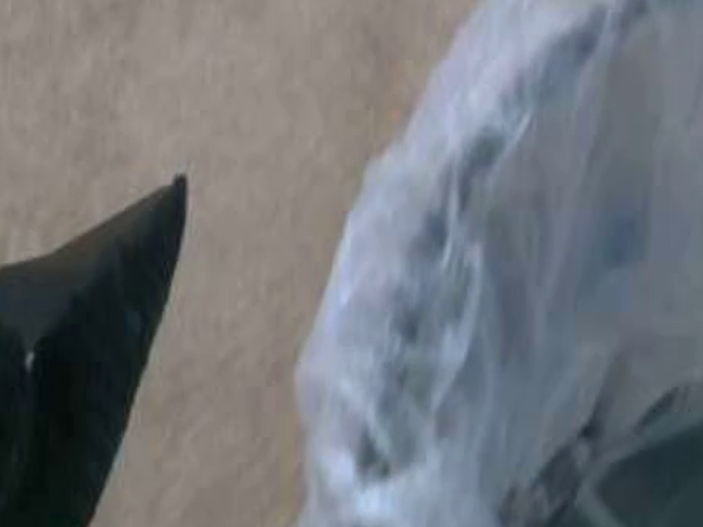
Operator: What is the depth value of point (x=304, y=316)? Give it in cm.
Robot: 45.5 cm.
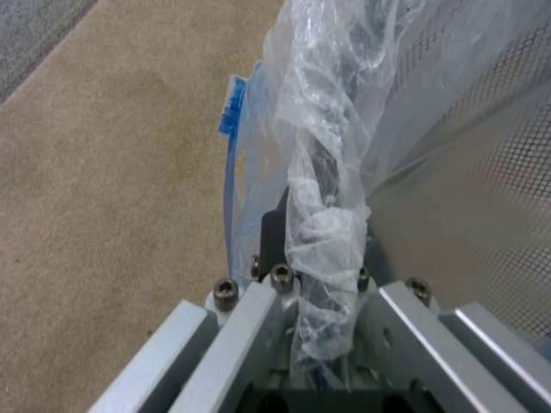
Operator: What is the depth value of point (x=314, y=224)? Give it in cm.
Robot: 9.7 cm.
